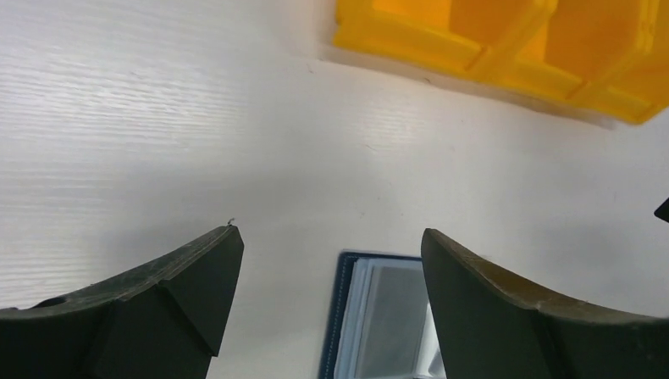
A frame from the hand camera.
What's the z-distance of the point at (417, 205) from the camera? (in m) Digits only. 0.296
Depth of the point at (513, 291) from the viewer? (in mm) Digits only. 80
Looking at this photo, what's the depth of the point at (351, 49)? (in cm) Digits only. 23.7
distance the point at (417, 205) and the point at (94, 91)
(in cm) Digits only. 22.8
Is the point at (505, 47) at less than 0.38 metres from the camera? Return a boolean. true
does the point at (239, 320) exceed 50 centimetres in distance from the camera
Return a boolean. false
